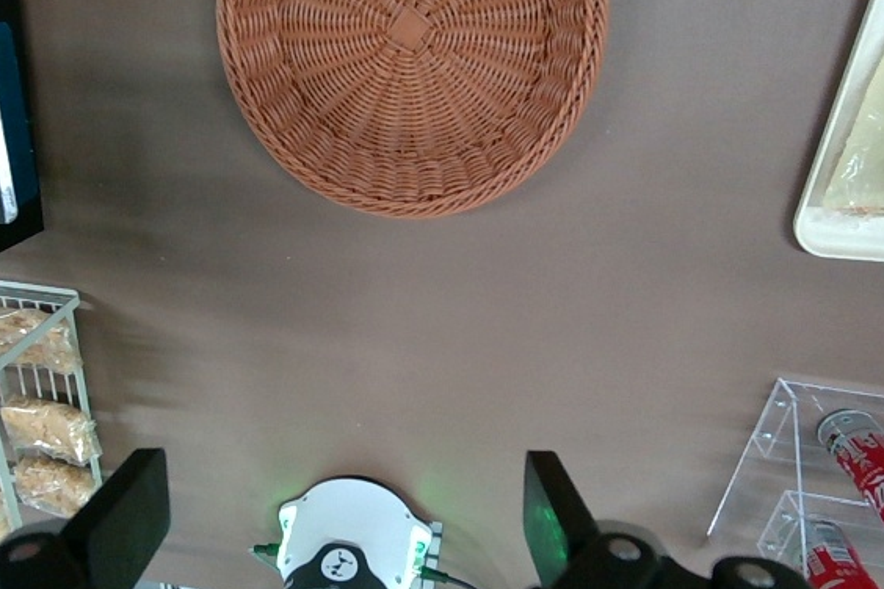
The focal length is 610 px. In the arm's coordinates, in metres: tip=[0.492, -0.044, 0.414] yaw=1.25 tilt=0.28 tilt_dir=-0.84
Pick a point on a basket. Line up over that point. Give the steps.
Basket: pixel (414, 25)
Where the gripper would land: (443, 144)
Gap right in the image: about -0.025 m
Gap up in the image: about 0.097 m
Image right, in the arm's axes = (cos(yaw), sin(yaw)) = (cos(1.25), sin(1.25)) = (0.315, 0.949)
Image up, in the arm's axes = (-sin(yaw), cos(yaw)) = (-0.949, 0.315)
Move = gap right * image right + gap up * image up = -0.025 * (0.315, 0.949) + 0.097 * (-0.949, 0.315) = (-0.100, 0.007) m
Goal = tip + move = (0.492, -0.044) + (-0.100, 0.007) = (0.392, -0.037) m
Length of the move = sqrt((-0.100)^2 + 0.007^2) = 0.100 m
Lined up before moving (within 0.02 m)? 0.100 >= 0.02, so no
